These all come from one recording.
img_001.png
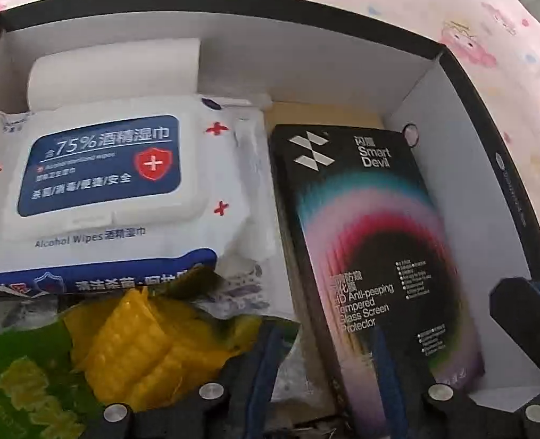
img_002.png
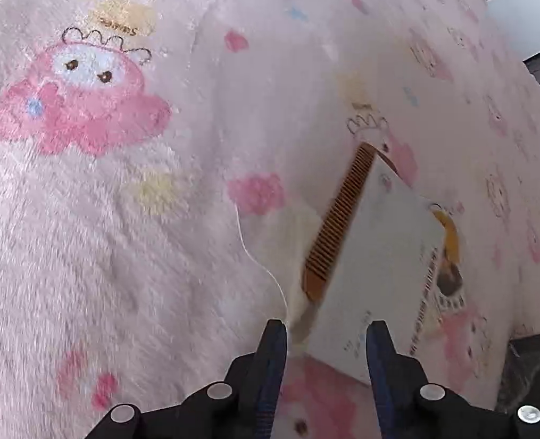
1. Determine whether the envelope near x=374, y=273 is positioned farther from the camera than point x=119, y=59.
Yes.
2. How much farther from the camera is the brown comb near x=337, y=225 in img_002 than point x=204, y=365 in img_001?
0.085 m.
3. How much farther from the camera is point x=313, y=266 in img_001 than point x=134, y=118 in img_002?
0.022 m.
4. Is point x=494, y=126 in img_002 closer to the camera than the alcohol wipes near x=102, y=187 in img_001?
No.
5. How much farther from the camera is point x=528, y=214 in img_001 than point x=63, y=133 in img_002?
0.021 m.
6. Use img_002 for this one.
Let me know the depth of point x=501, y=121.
About 0.398 m.
